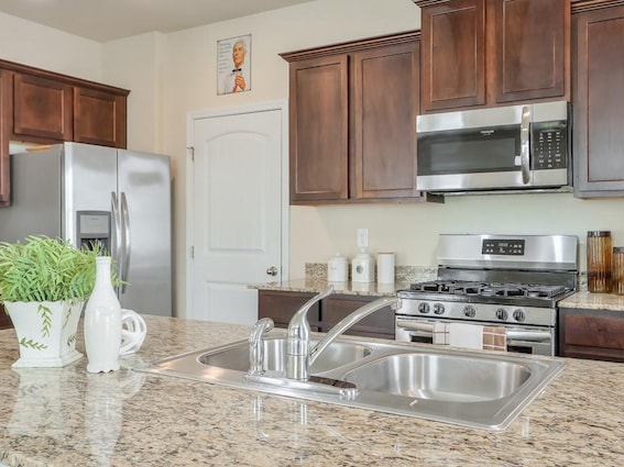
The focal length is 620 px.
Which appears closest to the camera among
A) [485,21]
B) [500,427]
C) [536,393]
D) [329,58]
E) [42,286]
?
[500,427]

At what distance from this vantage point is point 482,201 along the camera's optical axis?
3.53 m

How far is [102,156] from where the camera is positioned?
13.2ft

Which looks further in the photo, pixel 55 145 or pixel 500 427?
pixel 55 145

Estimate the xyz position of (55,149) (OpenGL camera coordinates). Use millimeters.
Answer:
(-1553, 507, -3826)

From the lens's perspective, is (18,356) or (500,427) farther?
(18,356)

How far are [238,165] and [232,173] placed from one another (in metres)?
0.07

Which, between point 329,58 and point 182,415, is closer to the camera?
point 182,415

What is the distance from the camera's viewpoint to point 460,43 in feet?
10.4

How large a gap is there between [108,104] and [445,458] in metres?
4.37

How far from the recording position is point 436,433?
102cm

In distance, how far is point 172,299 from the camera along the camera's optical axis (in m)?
4.75

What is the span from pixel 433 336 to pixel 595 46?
1.57 metres

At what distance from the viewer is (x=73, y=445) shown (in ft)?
3.29

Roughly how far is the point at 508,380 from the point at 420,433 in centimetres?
61

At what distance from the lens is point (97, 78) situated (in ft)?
16.5

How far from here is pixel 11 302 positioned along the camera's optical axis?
153 cm

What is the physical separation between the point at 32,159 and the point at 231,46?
1561 millimetres

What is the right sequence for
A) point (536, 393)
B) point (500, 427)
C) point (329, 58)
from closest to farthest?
point (500, 427) → point (536, 393) → point (329, 58)

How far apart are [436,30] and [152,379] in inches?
98.7

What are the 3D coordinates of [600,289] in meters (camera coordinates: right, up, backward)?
(1.42, -0.28, -3.05)

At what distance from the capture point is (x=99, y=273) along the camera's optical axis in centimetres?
150

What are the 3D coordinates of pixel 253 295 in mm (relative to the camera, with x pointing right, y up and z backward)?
(-407, -431, -4378)
